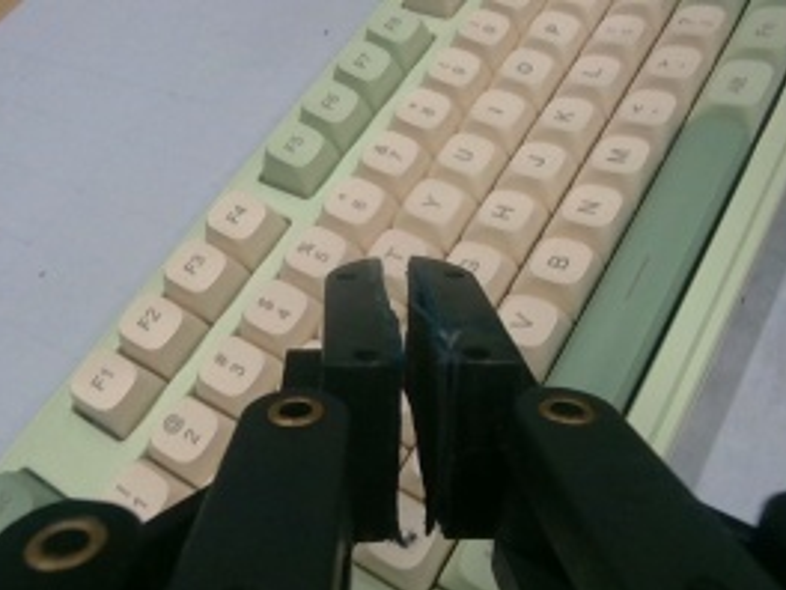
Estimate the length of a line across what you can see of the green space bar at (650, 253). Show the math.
Real size ≈ 1.7 cm
Edge pixels: (625, 239), (688, 273)
Apparent size = √((688 - 625)² + (273 - 239)²) = 72 px
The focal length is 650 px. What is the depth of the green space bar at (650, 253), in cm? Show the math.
Depth = focal length · real size / apparent size = 650 · 1.7 / 72 = 15.3 cm
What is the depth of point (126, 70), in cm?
30.2
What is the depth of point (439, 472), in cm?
8.4
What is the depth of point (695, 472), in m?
0.154
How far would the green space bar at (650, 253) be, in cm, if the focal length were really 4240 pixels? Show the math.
Depth = focal length · real size / apparent size = 4240 · 1.7 / 72 = 100.1 cm
